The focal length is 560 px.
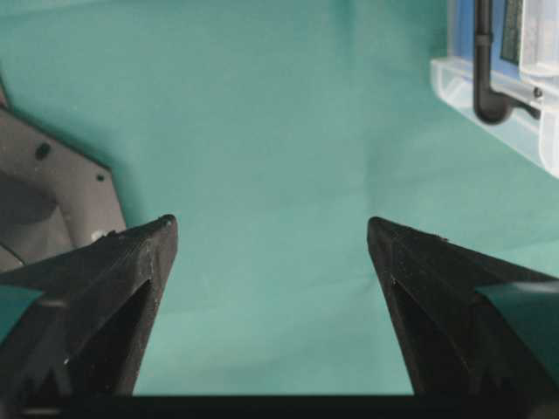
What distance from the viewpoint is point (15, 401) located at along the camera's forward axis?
0.274 ft

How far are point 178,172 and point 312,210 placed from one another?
0.348ft

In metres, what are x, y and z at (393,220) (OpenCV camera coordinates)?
(0.098, 0.012, 0.443)

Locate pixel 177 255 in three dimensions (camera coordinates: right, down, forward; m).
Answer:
(-0.071, 0.039, 0.431)

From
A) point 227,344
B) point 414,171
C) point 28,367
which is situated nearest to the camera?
point 28,367

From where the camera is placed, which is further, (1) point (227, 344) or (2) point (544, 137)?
(1) point (227, 344)

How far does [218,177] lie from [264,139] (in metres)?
0.044

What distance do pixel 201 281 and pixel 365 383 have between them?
189 mm

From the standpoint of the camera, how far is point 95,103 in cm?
37.4

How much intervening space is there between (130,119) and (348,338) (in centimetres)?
26.2

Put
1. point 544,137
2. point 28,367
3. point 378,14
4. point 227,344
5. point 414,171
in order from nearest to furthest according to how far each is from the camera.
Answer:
point 28,367, point 544,137, point 378,14, point 414,171, point 227,344

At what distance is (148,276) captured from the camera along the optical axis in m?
0.139

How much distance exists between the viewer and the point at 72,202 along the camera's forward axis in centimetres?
39.1

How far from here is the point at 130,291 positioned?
12.5 cm

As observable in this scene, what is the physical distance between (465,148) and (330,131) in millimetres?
108

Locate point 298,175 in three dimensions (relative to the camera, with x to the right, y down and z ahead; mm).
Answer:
(21, -23, 416)

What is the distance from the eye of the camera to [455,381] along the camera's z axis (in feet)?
0.398

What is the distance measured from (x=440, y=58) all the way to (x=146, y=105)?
20.9cm

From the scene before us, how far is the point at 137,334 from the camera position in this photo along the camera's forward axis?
0.134 metres

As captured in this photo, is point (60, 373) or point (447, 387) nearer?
point (60, 373)

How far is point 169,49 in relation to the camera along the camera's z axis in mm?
366

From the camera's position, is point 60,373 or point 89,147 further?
point 89,147

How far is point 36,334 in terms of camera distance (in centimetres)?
8.9
